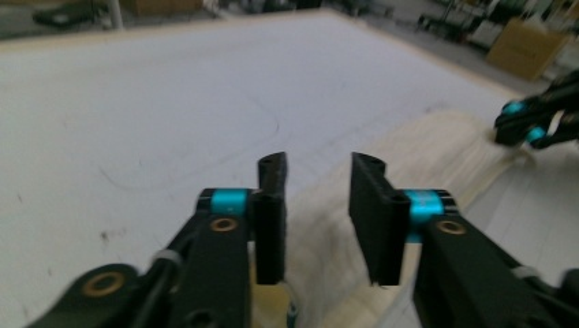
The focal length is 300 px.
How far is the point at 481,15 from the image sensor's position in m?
3.112

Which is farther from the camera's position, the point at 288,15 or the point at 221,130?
the point at 288,15

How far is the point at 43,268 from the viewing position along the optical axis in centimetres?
14.5

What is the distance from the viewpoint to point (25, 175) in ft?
0.598

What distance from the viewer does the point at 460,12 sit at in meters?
3.335

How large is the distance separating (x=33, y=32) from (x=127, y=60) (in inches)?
75.55

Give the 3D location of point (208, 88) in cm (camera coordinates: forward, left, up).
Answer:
(29.5, 8.1, 7.6)

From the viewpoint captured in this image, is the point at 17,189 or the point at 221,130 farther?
the point at 221,130

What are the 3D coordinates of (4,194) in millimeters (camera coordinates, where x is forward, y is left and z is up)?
(171, 165, -18)

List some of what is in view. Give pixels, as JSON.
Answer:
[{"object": "cloth", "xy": [437, 146]}]

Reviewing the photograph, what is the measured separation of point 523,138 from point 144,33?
0.423 meters

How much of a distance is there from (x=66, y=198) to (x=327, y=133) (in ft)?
0.658

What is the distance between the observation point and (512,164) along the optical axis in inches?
11.50

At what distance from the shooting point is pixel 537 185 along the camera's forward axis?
10.77 inches

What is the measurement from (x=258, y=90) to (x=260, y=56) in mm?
86

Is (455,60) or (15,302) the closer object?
(15,302)

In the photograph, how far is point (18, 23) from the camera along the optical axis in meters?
1.665

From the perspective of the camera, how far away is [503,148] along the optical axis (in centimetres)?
26.7
